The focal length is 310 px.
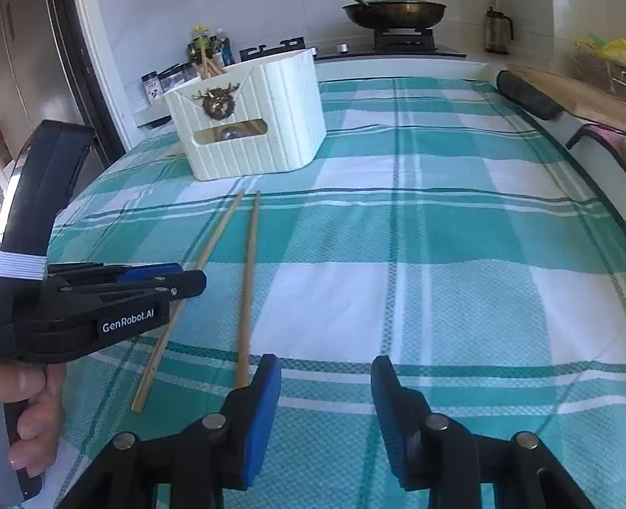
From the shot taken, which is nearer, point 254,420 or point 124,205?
point 254,420

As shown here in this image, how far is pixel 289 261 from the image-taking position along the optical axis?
22.4 centimetres

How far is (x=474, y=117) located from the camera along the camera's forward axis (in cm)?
39.6

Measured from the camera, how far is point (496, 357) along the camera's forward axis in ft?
0.450

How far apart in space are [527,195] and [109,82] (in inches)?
41.94

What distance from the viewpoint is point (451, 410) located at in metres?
0.123

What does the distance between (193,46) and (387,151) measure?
116.1cm

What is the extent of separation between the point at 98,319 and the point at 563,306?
0.251 metres

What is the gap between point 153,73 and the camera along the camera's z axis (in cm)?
78.9

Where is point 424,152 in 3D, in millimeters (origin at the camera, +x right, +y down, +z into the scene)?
(124, -117, 319)

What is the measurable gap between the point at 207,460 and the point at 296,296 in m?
0.141

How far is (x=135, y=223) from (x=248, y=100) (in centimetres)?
19.4

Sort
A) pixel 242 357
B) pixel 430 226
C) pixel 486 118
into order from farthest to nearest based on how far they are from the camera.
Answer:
pixel 486 118 > pixel 430 226 > pixel 242 357

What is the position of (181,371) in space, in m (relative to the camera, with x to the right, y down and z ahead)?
(-0.082, 0.070, 0.167)

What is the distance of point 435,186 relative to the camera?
265mm

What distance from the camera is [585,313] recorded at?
136 mm

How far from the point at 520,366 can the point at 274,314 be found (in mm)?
150

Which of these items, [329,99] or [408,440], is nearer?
[408,440]

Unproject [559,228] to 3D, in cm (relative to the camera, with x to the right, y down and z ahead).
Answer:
(20.3, -2.6, 19.5)

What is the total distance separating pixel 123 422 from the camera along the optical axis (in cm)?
14.3

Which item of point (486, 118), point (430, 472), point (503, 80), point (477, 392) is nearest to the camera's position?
point (430, 472)

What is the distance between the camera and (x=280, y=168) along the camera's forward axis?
33.2cm

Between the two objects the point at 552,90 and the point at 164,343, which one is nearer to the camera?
the point at 164,343
